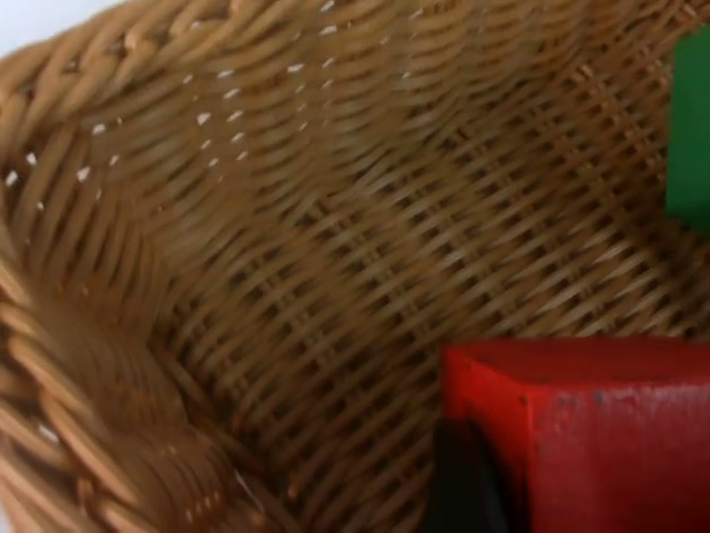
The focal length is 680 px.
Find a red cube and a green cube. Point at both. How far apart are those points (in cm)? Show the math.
Red cube: pixel (588, 426), depth ≈ 9.8 cm
Green cube: pixel (690, 127), depth ≈ 16.0 cm
Difference across the image ≈ 7.2 cm
Depth difference = 16.0 - 9.8 = 6.2 cm
Straight-line distance = sqrt(difference across the image^2 + depth difference^2) = sqrt(7.2^2 + 6.2^2) = 9.5 cm
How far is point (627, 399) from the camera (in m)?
0.097
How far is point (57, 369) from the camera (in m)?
0.095
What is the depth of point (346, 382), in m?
0.160
